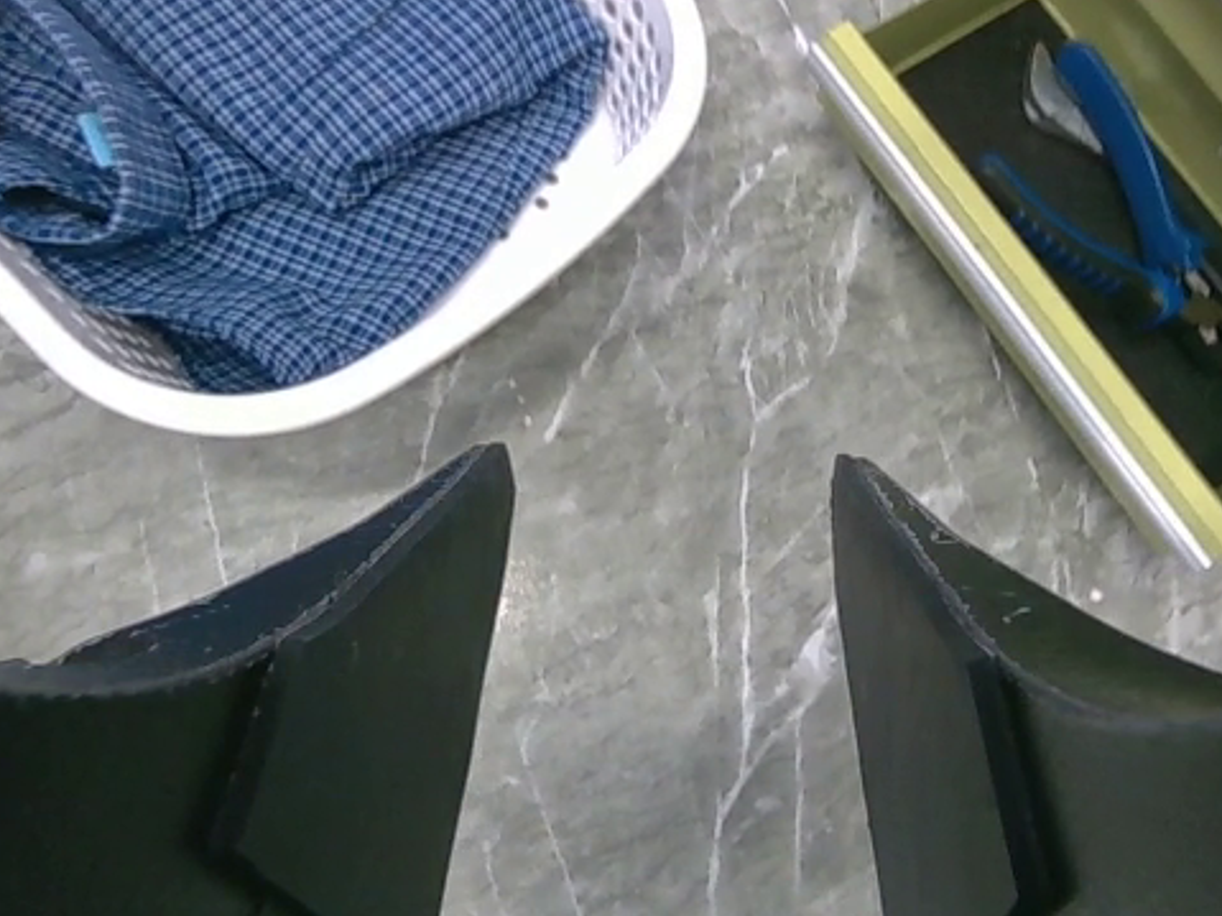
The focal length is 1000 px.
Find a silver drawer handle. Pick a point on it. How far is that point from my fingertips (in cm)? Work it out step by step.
Where the fingertips would meet: pixel (671, 474), depth: about 14.9 cm
Silver drawer handle: pixel (1164, 526), depth: about 35.7 cm
Ahead = object depth - fingertip depth = 35.7 - 14.9 = 20.8 cm
Right of the fingertips: about 16.9 cm
Down from the fingertips: about 4.4 cm
Total distance = sqrt(ahead^2 + right^2 + down^2) = sqrt(20.8^2 + 16.9^2 + 4.4^2) = 27.2 cm
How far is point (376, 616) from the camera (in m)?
0.09
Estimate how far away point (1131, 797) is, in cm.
4.9
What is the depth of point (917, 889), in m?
0.09
